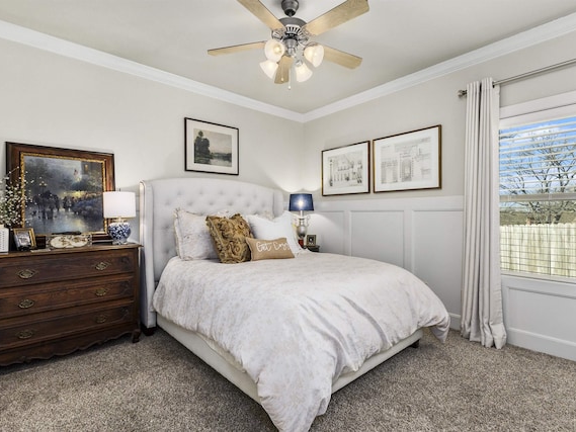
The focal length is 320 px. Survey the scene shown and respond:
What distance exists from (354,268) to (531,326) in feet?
5.25

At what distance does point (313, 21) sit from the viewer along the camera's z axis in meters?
1.97

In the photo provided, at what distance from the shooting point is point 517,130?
264 cm

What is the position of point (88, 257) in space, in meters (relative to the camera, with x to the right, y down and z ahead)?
(-1.56, 0.33, 2.55)

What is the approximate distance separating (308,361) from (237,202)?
101 inches

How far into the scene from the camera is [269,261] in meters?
2.75

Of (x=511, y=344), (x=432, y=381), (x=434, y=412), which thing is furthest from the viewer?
(x=511, y=344)

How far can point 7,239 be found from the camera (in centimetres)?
241

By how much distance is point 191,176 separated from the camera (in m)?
3.67

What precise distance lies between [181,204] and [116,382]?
1743mm

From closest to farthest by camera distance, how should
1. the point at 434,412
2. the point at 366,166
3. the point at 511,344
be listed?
the point at 434,412
the point at 511,344
the point at 366,166

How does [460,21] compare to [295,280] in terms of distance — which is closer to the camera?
[295,280]

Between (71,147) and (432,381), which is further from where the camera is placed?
(71,147)

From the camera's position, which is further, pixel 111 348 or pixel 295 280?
pixel 111 348

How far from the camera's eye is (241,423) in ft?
5.62

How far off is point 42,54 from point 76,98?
0.39 m

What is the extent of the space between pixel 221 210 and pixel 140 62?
5.46 feet

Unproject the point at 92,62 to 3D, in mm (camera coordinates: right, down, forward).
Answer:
(-1779, -1404, 2962)

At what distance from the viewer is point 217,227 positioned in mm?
2946

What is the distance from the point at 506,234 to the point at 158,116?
11.7ft

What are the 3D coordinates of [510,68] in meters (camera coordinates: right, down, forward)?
(1.92, -1.27, 2.67)

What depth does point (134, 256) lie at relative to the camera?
279 centimetres

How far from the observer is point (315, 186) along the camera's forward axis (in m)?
4.55
